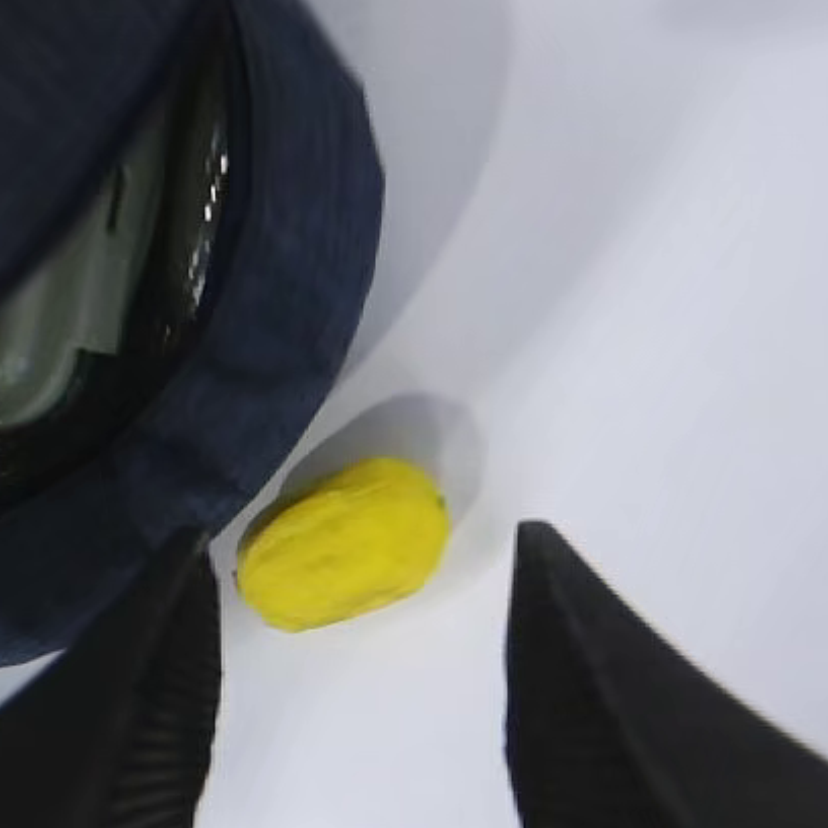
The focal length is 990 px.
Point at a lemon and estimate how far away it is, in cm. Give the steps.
Pixel: (356, 544)
Edge pixels: (244, 598), (440, 500)
Span in the image = sqrt((440 - 244)**2 + (598 - 500)**2) = 219 px
Actual span ~ 7.0 cm
Depth = focal length * actual span / span in the image = 990 * 7.0 / 219 = 31.6 cm
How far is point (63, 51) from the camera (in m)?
0.195
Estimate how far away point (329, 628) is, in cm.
35.0
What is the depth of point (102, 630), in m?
0.092
